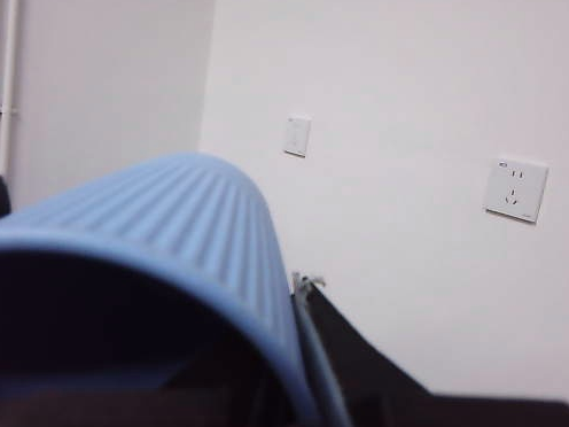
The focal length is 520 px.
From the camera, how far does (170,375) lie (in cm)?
15.2

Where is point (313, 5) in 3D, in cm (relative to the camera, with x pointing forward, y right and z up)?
(105.2, 6.0, 43.0)

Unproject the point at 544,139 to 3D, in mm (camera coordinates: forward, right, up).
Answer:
(768, 390, 111)

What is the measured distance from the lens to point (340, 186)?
41.44 inches

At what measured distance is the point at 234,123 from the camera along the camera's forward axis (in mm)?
1238

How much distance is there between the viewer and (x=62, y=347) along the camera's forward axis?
0.474ft

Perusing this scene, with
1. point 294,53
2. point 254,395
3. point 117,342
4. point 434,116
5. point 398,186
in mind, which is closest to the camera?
point 254,395

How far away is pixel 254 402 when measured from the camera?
0.259 ft

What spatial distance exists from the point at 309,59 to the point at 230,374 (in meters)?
1.05

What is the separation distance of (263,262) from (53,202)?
43 millimetres

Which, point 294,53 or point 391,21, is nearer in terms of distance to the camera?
point 391,21

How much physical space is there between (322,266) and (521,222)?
427 mm

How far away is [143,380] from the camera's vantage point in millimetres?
149

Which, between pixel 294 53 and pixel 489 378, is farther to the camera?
pixel 294 53

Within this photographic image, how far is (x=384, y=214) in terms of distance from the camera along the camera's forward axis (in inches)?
38.82

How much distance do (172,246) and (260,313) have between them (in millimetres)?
19

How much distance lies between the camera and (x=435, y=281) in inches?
36.22

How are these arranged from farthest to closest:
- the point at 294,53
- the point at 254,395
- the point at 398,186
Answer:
the point at 294,53, the point at 398,186, the point at 254,395

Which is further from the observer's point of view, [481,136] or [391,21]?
[391,21]

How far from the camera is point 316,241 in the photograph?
1109 millimetres

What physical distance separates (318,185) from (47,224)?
40.06 inches

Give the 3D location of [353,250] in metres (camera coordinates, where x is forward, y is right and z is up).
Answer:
(1.044, 0.140, -0.075)

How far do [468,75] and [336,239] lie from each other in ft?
1.35
